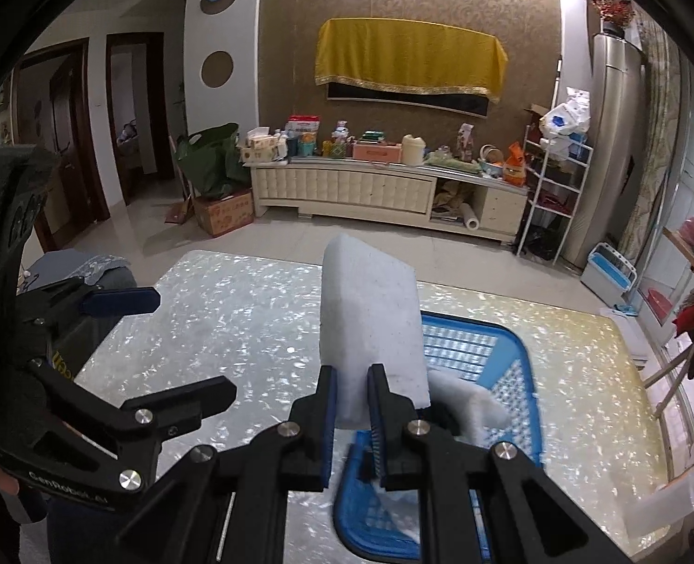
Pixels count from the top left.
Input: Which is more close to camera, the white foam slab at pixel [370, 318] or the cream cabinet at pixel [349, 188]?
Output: The white foam slab
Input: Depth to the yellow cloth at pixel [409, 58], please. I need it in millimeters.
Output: ~1306 mm
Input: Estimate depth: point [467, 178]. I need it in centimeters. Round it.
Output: ~144 cm
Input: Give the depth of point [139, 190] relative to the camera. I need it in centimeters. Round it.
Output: ~274 cm
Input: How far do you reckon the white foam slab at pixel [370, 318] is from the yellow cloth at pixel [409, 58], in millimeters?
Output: ~1855 mm
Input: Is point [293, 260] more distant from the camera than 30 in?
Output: Yep
